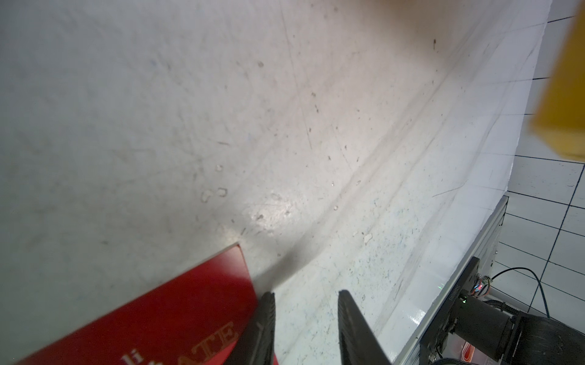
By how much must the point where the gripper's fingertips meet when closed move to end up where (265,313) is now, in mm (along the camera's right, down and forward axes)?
(-14, -3, -16)

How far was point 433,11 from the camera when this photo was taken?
0.395ft

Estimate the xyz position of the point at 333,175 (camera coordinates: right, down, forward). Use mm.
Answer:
(16, -3, 102)

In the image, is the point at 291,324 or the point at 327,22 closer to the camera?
the point at 327,22

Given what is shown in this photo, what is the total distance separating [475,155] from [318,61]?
255 mm

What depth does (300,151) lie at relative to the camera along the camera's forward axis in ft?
0.28

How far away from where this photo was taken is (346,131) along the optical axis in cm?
10.0

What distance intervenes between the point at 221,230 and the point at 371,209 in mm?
93

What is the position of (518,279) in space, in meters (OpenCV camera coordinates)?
(0.540, 0.227, 0.509)

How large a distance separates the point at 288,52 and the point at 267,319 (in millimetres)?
92

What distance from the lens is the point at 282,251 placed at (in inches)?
3.69

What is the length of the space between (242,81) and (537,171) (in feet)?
1.99

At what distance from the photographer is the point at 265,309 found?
80mm

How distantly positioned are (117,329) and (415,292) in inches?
9.91

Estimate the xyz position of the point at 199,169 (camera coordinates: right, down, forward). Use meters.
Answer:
(-0.032, -0.004, 0.065)

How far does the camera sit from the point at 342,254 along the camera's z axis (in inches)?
4.82

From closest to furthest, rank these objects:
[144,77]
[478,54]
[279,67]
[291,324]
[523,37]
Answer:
1. [144,77]
2. [279,67]
3. [291,324]
4. [478,54]
5. [523,37]

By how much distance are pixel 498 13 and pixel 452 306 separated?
0.35 meters

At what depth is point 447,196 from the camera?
214mm

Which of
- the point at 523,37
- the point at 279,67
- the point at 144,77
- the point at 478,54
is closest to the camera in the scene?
the point at 144,77

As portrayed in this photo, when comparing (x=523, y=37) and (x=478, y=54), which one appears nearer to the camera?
(x=478, y=54)

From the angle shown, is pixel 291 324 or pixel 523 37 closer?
pixel 291 324

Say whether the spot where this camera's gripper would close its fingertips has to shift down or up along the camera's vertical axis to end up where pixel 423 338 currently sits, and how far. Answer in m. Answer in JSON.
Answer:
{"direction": "down", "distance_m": 0.146}

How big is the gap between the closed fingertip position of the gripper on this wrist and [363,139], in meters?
0.08

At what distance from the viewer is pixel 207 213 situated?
0.07m

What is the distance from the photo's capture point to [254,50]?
6.6cm

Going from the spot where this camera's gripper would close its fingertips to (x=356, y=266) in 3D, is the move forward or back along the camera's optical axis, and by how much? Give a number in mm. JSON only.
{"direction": "forward", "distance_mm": 41}
